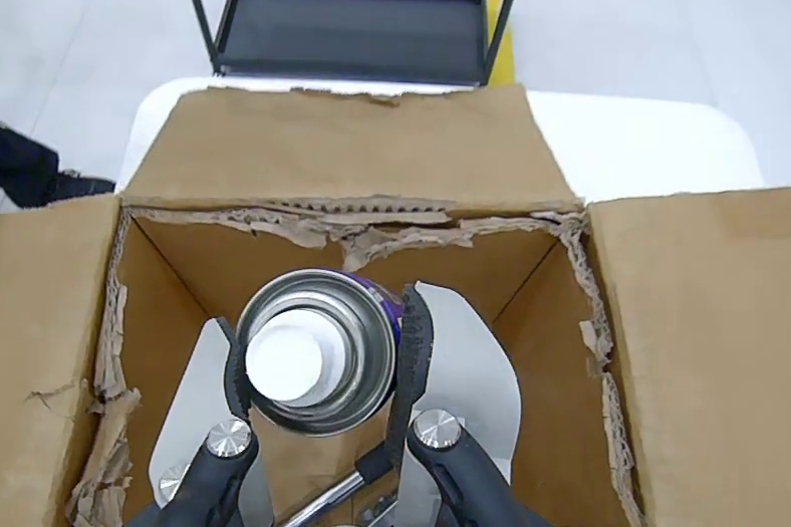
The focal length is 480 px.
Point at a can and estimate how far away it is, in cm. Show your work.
Location: (318, 335)
Endpoints: (307, 435), (324, 269)
Size in pixels = sqrt((324 - 307)^2 + (435 - 269)^2) = 167 px
Actual size: about 3.9 cm
Distance from the camera = focal length * actual size / size in pixels = 480 * 3.9 / 167 = 11.2 cm
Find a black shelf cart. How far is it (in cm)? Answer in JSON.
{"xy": [318, 26], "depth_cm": 133.3}
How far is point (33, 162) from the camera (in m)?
0.979
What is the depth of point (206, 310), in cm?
32.4
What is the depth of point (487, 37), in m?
1.314
